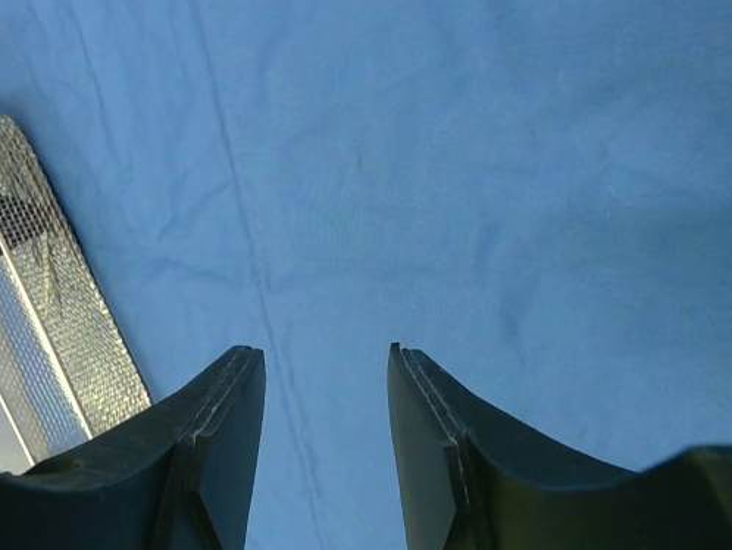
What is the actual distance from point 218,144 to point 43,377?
0.506 metres

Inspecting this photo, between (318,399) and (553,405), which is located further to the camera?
(318,399)

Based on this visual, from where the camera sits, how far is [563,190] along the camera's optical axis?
0.740 feet

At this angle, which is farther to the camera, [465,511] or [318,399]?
[318,399]

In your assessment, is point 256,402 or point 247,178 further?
point 247,178

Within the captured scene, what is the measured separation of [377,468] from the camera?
0.354 meters

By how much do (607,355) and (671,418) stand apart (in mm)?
32

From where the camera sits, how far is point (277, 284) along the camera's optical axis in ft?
1.158

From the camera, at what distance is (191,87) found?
0.339 metres

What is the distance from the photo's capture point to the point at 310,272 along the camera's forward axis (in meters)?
0.330

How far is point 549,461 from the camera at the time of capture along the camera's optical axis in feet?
0.243

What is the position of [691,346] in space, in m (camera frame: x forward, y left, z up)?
(0.217, -0.118, -0.026)

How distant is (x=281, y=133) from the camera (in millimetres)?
307

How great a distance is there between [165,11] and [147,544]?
0.341 metres

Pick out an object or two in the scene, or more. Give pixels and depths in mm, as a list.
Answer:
- tray (37, 281): 477 mm

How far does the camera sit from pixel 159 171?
1.283 feet

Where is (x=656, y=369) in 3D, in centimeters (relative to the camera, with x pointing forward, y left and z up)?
(22.8, -11.1, -3.6)

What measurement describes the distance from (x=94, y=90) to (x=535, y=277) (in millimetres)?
342
